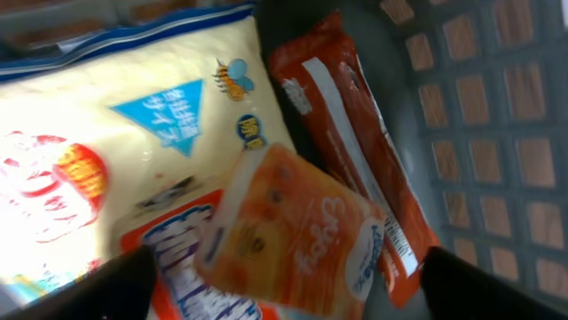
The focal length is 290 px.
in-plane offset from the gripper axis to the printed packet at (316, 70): right 1.6 cm, up 4.9 cm
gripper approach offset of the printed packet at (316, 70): 8.0 cm
